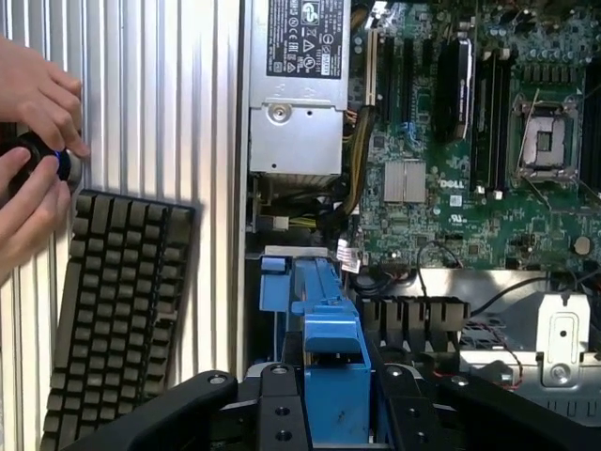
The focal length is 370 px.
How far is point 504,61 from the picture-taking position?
0.39 m

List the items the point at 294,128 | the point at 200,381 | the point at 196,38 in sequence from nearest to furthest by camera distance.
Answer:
the point at 200,381
the point at 294,128
the point at 196,38

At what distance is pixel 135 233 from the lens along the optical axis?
0.39 meters

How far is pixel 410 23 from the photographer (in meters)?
0.40

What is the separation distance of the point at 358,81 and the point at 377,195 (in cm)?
12.5

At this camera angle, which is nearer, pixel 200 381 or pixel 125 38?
pixel 200 381

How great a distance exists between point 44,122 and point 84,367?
0.26 meters

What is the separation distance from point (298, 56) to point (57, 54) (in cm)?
32.5

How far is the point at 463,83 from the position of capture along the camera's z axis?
330 millimetres

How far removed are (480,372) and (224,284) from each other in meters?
0.27

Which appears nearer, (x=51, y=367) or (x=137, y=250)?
(x=137, y=250)

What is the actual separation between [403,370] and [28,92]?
42.2 cm

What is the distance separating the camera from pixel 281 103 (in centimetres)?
25.0

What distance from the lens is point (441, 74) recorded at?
0.37 metres

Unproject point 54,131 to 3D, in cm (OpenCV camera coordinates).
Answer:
(-24.3, -9.8, 36.2)

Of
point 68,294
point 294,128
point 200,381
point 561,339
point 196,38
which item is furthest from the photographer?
point 196,38

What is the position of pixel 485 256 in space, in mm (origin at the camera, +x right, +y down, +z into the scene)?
(208, 30, 411)

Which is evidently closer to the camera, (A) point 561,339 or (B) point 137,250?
(A) point 561,339

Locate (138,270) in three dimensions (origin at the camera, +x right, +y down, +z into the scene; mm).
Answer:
(-171, 43, 390)

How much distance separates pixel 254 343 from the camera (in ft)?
1.03

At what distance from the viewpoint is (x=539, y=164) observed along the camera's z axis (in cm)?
40.4

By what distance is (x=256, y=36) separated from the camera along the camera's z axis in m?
0.25

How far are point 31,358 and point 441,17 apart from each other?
60.1 centimetres
